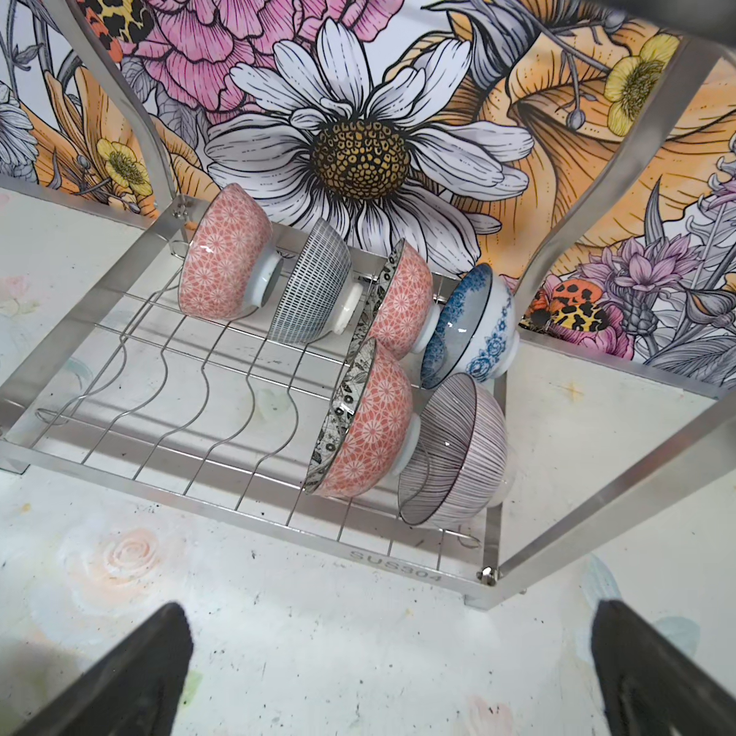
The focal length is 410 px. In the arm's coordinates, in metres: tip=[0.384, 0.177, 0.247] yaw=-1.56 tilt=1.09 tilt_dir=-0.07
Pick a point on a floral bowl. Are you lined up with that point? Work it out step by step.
Floral bowl: at (368, 435)
Spot straight below the gripper: (331, 678)
Offset right in the picture ~ 0.007 m
Offset up in the picture ~ 0.112 m
Picture right, in the arm's axes = (cos(yaw), sin(yaw)) = (cos(-1.56), sin(-1.56)) = (0.011, -1.000)
Picture up, in the arm's axes = (-sin(yaw), cos(yaw)) = (1.000, 0.011)
Move = offset right * picture right + offset up * picture up = 0.007 * (0.011, -1.000) + 0.112 * (1.000, 0.011) = (0.112, -0.006) m
Target = tip + move = (0.384, 0.177) + (0.112, -0.006) = (0.496, 0.171) m
Length of the move = sqrt(0.112**2 + (-0.006)**2) = 0.112 m
Lined up (within 0.02 m)? 0.112 >= 0.02, so no
